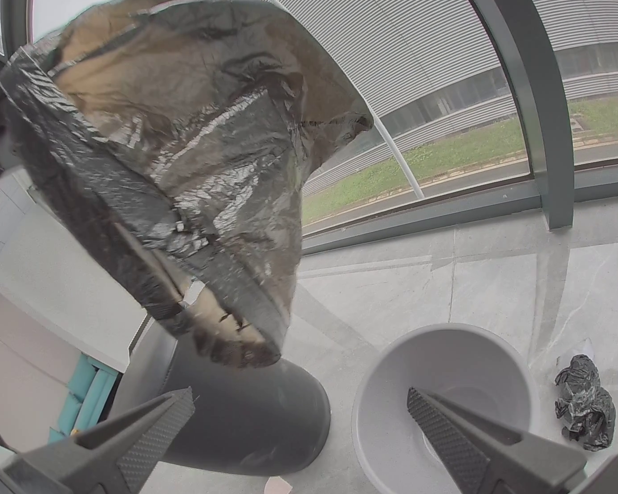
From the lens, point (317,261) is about 40.3in away.
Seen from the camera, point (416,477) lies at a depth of 8.6in.
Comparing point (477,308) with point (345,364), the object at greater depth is point (345,364).
